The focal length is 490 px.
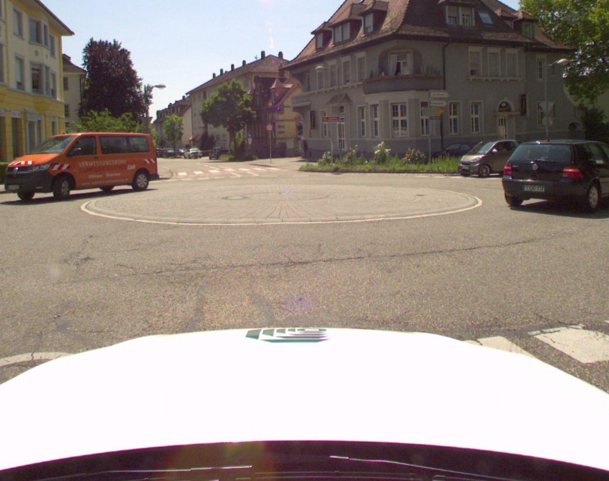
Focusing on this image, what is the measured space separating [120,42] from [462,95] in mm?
39138

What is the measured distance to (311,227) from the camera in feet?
26.8

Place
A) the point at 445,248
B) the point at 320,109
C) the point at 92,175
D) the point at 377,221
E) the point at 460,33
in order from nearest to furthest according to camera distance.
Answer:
the point at 445,248
the point at 377,221
the point at 92,175
the point at 460,33
the point at 320,109

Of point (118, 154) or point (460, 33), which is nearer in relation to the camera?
point (118, 154)

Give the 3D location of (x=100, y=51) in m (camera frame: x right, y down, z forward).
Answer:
(-22.16, -20.02, 49.81)

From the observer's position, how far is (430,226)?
834 cm

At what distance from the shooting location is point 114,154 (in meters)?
15.1

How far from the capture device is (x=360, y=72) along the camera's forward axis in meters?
34.3

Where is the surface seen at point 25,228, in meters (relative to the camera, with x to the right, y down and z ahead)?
(-5.03, -0.22, 8.83)

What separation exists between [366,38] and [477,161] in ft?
52.2

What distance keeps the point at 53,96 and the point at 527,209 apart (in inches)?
1525

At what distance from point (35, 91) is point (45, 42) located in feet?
13.6

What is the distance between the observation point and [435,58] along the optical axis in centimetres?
3165

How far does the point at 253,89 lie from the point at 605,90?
1465 inches

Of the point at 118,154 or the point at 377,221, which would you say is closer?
the point at 377,221

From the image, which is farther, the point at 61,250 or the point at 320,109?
the point at 320,109

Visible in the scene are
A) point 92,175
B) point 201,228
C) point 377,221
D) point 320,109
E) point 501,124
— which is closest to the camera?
point 201,228

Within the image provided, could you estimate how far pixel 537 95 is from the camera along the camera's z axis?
38556 mm

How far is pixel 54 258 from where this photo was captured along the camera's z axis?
6585 millimetres

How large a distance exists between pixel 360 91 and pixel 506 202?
25367 mm

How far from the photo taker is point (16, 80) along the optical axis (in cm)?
2928

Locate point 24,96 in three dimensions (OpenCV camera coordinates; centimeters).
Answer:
(-1819, -913, 3009)

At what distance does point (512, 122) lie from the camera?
117ft
